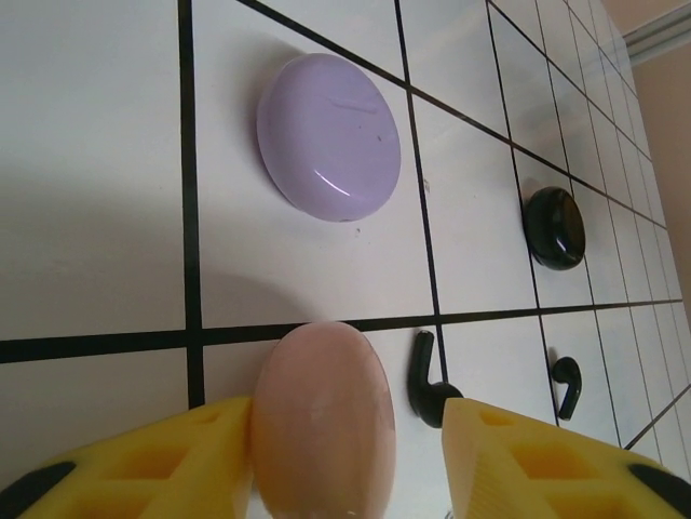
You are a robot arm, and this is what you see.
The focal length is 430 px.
Tell me: the surface at <211, 117> or the surface at <80, 358>, which is nearer the camera?
A: the surface at <211, 117>
B: the surface at <80, 358>
B

Let me check the distance from the surface at <493, 465> to the surface at <211, 117>.
A: 6 centimeters
B: 10 centimeters
B

how much further back is the surface at <190, 227> compared to the surface at <215, 420>
Answer in centimeters.
2 centimeters.

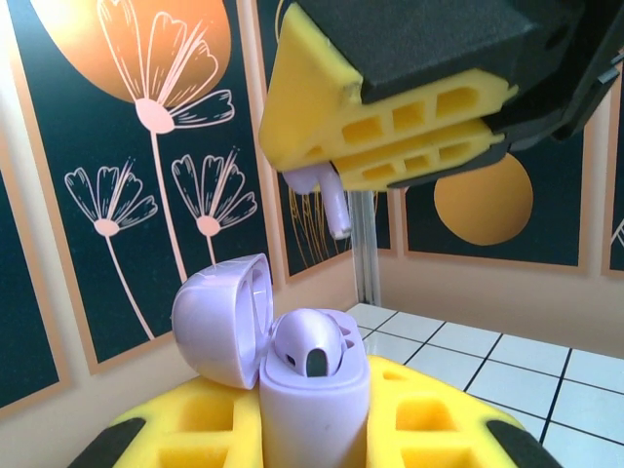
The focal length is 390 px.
Tell me: the surface at <591, 34> or the surface at <429, 352>, which is nearer the camera?
A: the surface at <429, 352>
B: the surface at <591, 34>
B

Let me check the distance from the surface at <591, 34> to the surface at <541, 370>.
A: 28 centimeters
B: 59 centimeters
C: 125 centimeters
B

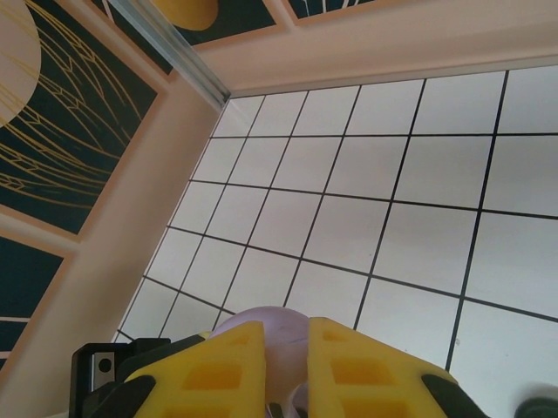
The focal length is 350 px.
Tell me: the surface at <176, 285> or the surface at <323, 205>, which is nearer the camera?
A: the surface at <323, 205>
B: the surface at <176, 285>
A

Let me check the distance from the surface at <193, 47> to the surface at <506, 282>.
A: 343 centimeters
B: 198 centimeters
C: 66 centimeters
D: 114 centimeters
C

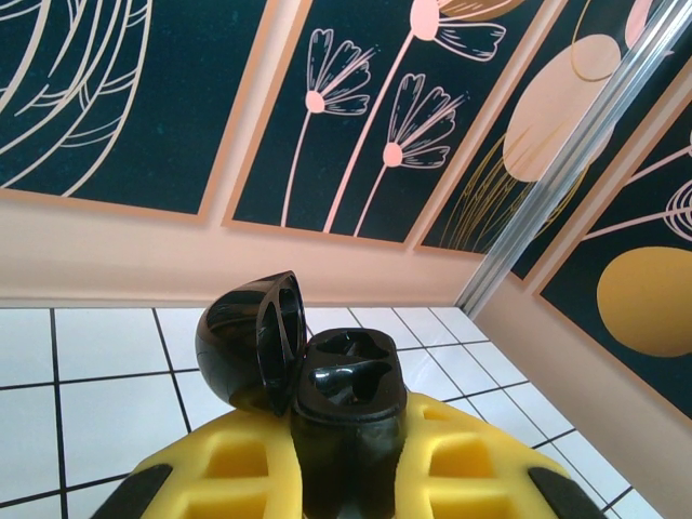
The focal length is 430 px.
Tell me: the surface at <268, 433> or the surface at <577, 428>, which is nearer the camera?
A: the surface at <577, 428>
B: the surface at <268, 433>
B

Let me check the distance from the surface at <119, 45> to the surface at <577, 428>.
A: 87 centimeters
B: 153 centimeters
A

